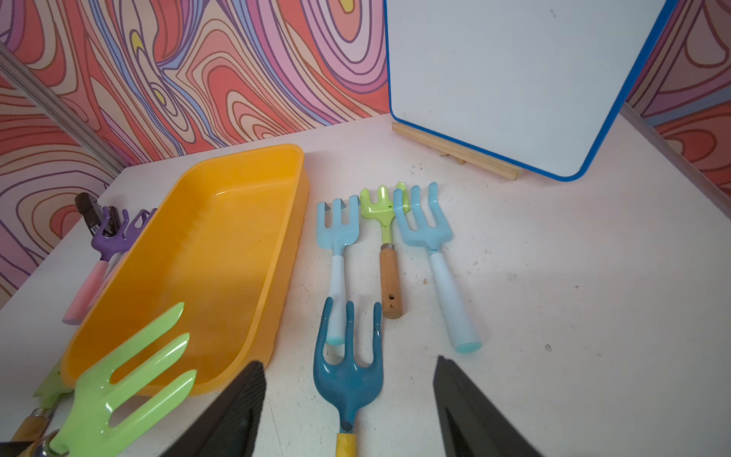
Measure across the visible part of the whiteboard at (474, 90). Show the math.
Physical size ≈ 29.3 cm
Edges: (390, 90), (629, 90)
Apparent size = 629 - 390 = 239 px
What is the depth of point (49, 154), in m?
0.628
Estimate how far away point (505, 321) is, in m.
0.266
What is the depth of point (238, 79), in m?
0.569
